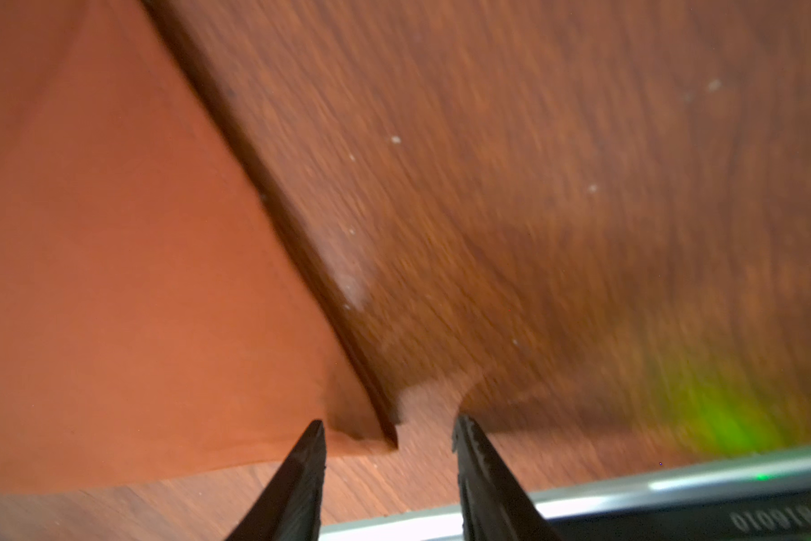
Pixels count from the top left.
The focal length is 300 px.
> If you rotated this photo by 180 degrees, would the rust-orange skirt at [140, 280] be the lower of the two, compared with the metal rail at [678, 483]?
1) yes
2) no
1
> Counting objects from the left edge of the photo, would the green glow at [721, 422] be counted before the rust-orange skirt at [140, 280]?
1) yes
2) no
2
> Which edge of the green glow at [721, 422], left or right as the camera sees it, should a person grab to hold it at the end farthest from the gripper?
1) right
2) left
1
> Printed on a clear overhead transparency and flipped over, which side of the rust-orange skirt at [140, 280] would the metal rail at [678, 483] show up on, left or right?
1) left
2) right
1
